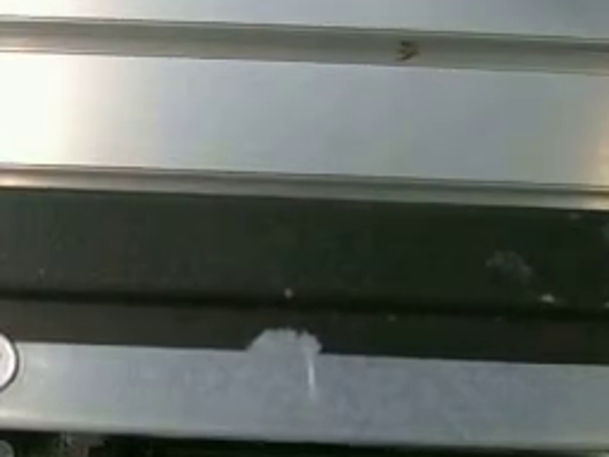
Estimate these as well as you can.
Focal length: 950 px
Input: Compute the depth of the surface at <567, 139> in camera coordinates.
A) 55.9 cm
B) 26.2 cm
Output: B
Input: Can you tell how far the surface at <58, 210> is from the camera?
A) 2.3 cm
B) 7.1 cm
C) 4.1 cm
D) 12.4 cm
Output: B
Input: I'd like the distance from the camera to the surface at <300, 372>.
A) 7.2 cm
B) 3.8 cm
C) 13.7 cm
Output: A
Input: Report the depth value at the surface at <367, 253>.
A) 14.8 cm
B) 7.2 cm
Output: B
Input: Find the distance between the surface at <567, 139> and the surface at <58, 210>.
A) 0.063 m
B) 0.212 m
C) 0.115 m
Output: B
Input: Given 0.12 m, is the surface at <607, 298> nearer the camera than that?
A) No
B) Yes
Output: B
